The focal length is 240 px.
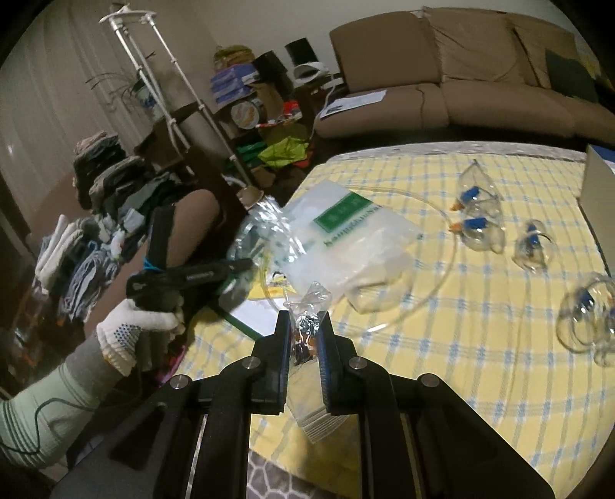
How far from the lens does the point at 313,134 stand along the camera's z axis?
3.504 feet

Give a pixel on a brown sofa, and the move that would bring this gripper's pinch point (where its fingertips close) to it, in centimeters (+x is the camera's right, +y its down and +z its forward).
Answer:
[461,89], offset (70.4, -77.2, 54.3)

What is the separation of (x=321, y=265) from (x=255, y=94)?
1.614 meters

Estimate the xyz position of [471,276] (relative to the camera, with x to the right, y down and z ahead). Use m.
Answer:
(0.179, 0.023, 0.202)

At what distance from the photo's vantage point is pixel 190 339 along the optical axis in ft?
1.021

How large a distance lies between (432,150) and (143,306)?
56.6 centimetres

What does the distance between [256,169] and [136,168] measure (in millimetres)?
809

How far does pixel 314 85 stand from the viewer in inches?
38.25

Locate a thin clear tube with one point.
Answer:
[436,289]

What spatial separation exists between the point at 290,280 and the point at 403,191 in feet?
0.736

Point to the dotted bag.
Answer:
[269,223]

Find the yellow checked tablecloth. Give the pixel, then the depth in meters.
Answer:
(441, 345), 0.174 meters

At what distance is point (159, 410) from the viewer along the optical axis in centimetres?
5.0

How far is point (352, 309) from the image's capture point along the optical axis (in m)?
0.245

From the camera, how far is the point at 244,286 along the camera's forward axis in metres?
0.341

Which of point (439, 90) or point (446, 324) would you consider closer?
point (446, 324)

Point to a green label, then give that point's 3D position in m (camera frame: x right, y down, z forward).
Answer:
[343, 212], at (0.063, -0.066, 0.357)

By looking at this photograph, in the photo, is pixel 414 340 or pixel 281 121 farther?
pixel 281 121

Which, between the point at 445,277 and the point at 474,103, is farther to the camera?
the point at 474,103

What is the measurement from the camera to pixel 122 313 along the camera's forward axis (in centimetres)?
21.5

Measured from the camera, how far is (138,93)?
797mm

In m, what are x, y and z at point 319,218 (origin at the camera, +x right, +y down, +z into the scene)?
(0.027, -0.058, 0.373)
